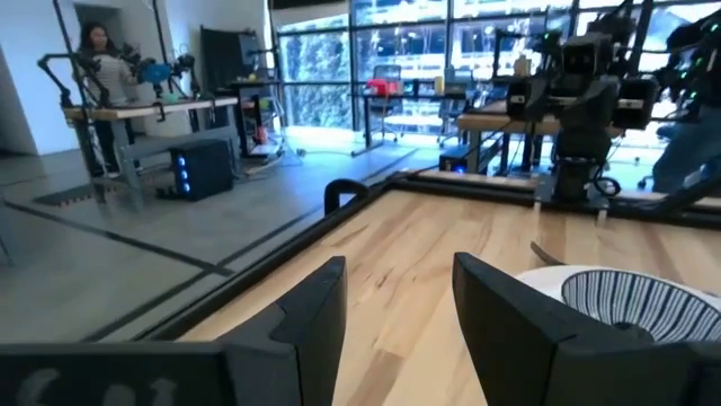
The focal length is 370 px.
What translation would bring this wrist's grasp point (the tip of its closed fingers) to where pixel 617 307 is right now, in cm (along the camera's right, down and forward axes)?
(24.0, 7.9, 24.6)

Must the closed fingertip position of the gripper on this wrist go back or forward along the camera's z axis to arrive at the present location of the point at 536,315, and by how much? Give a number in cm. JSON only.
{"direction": "back", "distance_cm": 4.2}

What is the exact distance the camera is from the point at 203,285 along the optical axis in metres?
1.936

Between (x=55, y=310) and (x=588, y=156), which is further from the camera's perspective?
(x=55, y=310)

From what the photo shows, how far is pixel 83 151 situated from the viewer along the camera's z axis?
10.374ft

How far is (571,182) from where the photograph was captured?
2.181ft

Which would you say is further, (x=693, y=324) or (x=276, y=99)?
(x=276, y=99)

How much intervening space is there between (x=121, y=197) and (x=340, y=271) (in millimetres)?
3985

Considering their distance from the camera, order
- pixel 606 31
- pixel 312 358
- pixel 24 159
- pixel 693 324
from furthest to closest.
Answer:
pixel 24 159, pixel 606 31, pixel 693 324, pixel 312 358

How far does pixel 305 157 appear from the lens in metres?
4.647

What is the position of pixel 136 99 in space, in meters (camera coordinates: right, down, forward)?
(-1.876, -0.890, 2.982)

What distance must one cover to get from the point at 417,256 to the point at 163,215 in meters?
2.917

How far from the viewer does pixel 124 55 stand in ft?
9.539

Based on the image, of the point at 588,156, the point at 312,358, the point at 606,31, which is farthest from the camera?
the point at 588,156

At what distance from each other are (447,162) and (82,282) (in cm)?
243.2

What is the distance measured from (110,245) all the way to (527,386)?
2.942m

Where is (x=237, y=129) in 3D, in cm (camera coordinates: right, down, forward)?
(-145.1, -89.7, 415.3)

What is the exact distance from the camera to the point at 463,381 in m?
0.318

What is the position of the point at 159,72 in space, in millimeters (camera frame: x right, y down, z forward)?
(-1694, -1116, 2990)

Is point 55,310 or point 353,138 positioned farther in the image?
point 353,138

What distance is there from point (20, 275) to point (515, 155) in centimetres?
361.8

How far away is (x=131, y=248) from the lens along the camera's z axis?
2371 mm

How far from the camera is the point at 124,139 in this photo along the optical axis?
2.954m

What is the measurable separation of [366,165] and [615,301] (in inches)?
153.58

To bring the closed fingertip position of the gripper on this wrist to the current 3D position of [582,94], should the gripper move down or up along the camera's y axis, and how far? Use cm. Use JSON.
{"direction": "up", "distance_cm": 17.4}

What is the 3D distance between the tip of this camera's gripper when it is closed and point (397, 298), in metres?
0.344

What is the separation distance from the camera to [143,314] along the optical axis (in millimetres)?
1714
